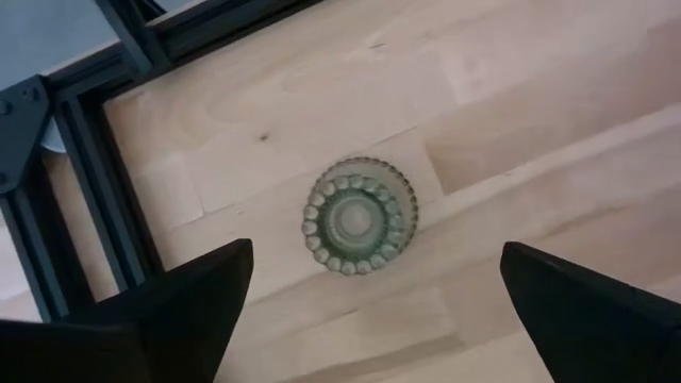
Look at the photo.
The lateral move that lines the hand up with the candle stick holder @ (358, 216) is 0.5cm left.
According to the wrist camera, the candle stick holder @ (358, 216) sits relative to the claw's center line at 0.3cm up.
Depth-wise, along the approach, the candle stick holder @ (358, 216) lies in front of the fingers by 2.5cm.
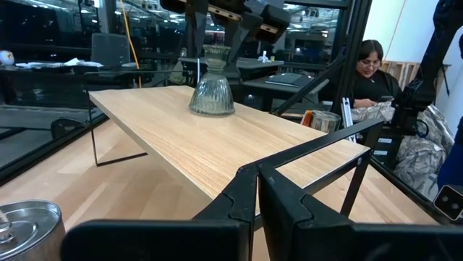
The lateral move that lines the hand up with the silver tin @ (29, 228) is 18.4cm left.
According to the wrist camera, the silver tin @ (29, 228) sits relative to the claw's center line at 8.9cm down.
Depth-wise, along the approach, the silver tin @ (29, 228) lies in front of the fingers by 6.1cm.
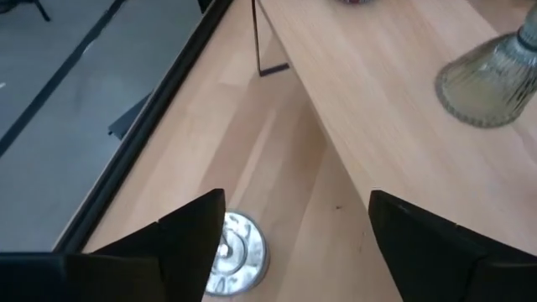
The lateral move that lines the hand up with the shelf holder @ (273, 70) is 0.7cm left.
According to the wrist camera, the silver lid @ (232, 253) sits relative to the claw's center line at 11.3cm down.
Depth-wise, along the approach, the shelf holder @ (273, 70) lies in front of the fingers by 35.5cm.
